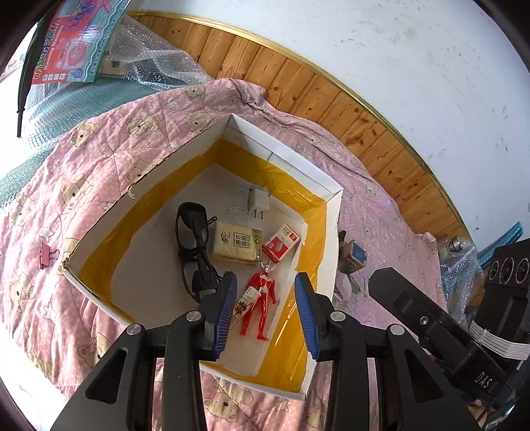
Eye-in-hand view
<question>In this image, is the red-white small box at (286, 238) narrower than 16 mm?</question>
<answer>nope</answer>
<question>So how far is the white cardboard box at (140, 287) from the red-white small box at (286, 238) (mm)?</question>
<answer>241</answer>
